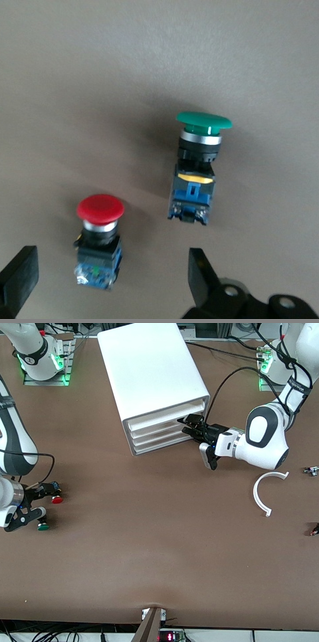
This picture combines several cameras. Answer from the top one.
Say which of the red button at pixel (99, 234) and the green-capped button at pixel (200, 159) is closer to the gripper's fingertips. That's the red button.
